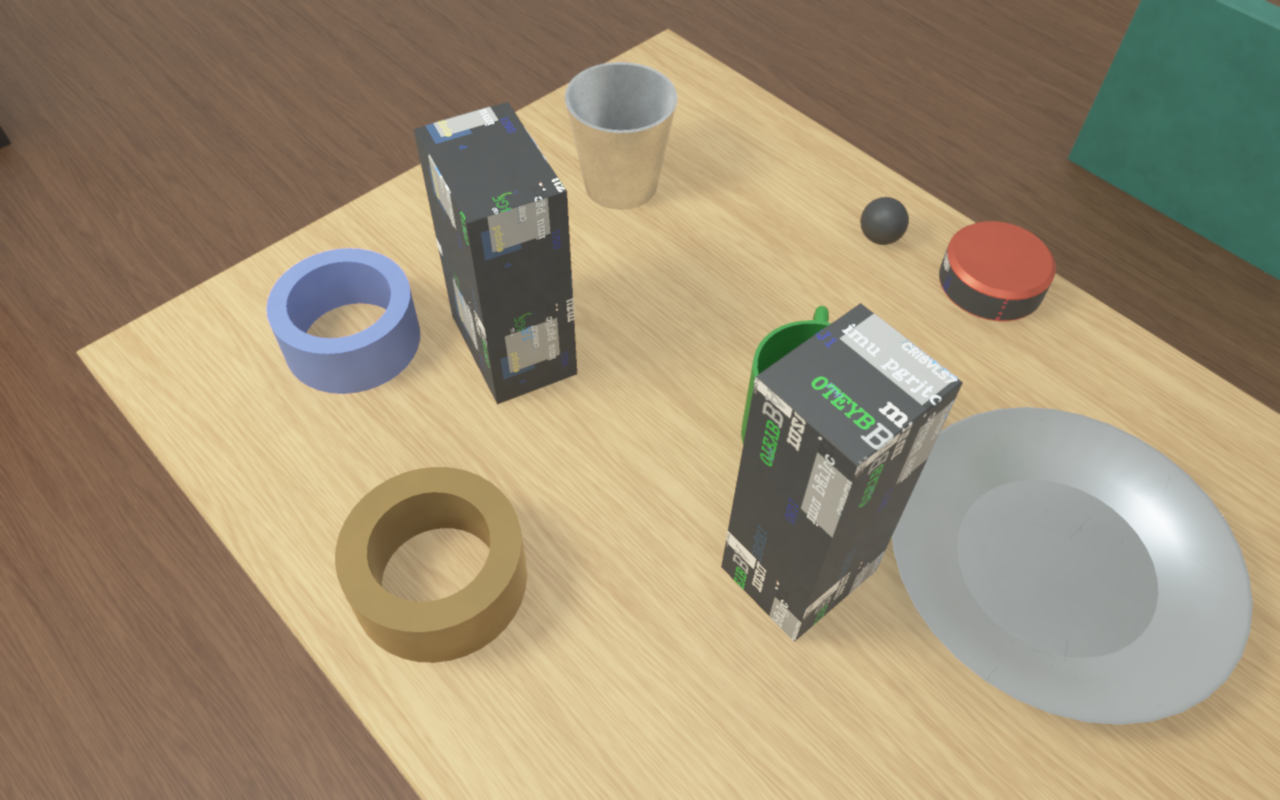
the plate at [1074, 567] vs the box at [831, 465] nearer: the box
the ball at [884, 220] z distance from camera: 814 mm
depth order the surface at [472, 263] vs the cup at [621, 154] - farther: the cup at [621, 154]
